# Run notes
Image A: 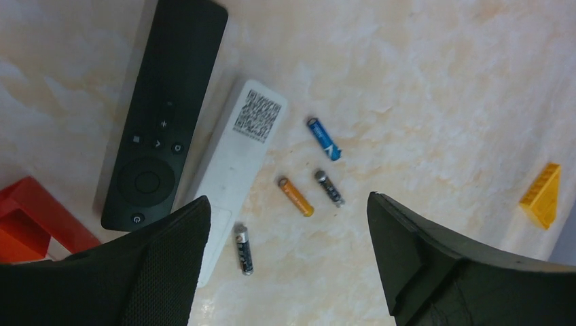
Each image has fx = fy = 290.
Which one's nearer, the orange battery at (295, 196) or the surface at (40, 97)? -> the surface at (40, 97)
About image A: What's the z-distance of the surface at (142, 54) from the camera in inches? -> 6.7 in
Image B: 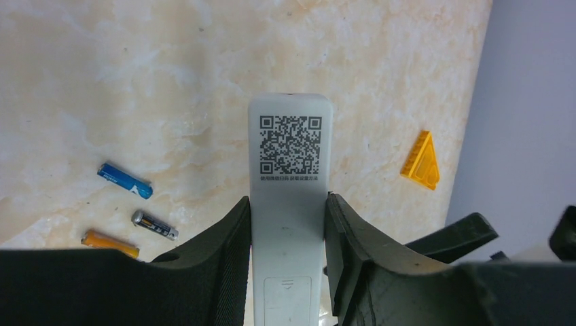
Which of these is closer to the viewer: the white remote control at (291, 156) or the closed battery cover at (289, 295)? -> the white remote control
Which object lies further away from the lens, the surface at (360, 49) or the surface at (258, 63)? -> the surface at (360, 49)
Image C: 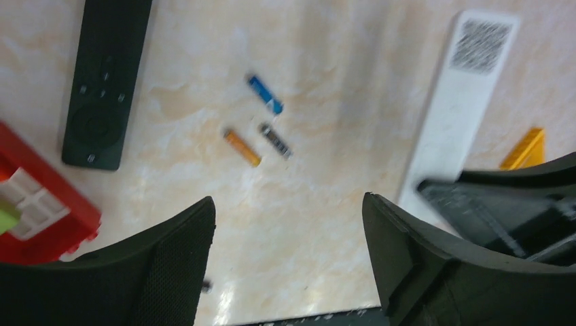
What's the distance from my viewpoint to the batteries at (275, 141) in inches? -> 11.4 in
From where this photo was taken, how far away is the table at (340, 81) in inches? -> 12.2 in
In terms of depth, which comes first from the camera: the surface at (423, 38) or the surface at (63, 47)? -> the surface at (63, 47)
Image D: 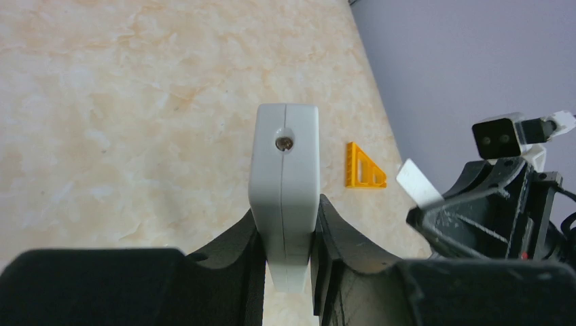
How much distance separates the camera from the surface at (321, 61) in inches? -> 24.5 in
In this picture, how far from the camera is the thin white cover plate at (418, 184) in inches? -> 8.7 in
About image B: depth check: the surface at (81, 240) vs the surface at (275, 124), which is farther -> the surface at (81, 240)
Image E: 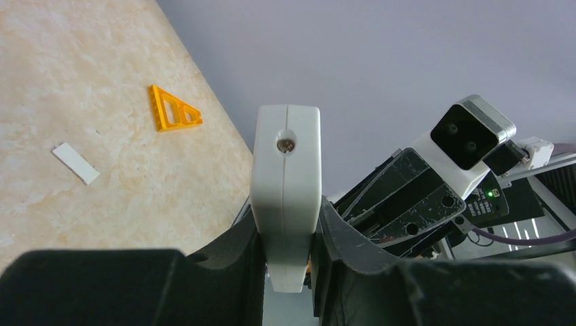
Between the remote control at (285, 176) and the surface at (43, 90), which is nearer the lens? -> the remote control at (285, 176)
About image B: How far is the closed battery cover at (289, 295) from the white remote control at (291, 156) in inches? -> 3.0 in
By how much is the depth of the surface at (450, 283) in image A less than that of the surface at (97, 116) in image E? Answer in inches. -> 15.3 in
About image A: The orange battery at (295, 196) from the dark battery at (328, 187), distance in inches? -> 1.3 in
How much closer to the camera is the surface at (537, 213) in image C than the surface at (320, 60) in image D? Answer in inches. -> 16.6 in
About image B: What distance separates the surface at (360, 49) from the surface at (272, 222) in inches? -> 12.7 in
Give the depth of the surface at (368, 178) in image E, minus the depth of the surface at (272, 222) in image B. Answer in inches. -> 4.2 in
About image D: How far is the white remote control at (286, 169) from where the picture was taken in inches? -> 3.3 in
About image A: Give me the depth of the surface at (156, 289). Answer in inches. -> 3.4 in
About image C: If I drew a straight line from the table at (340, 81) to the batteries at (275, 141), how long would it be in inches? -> 3.7 in
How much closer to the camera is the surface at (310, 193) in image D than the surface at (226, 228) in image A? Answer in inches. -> 4.8 in
